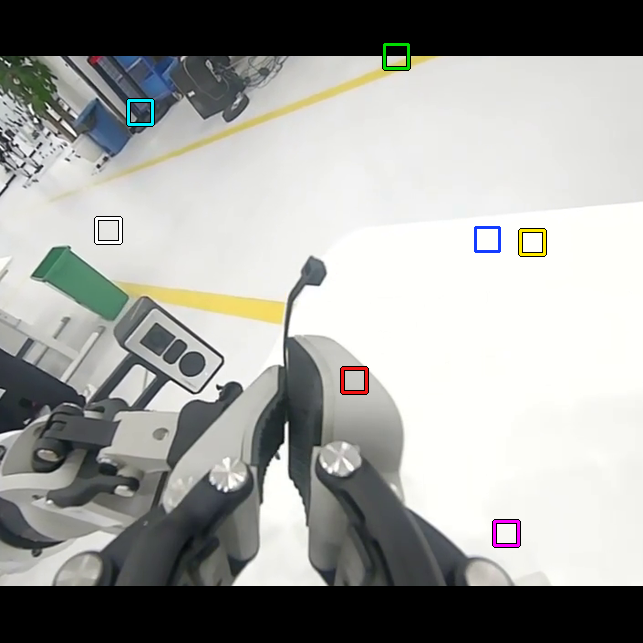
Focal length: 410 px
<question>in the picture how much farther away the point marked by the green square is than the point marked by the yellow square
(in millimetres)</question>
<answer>1993 mm farther.</answer>
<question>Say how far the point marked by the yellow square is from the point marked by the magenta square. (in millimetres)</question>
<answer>Straight line: 252 mm.</answer>
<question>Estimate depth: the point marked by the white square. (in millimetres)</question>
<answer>Somewhere near 3474 mm.</answer>
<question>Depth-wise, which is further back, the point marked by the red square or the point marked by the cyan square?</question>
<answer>The point marked by the cyan square, by depth.</answer>
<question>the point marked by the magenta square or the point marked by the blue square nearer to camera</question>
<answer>The point marked by the magenta square, by the look of it.</answer>
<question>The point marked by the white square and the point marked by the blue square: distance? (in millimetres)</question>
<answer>Best guess: 3740 mm.</answer>
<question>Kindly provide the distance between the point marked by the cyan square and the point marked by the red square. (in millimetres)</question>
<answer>5460 mm or so.</answer>
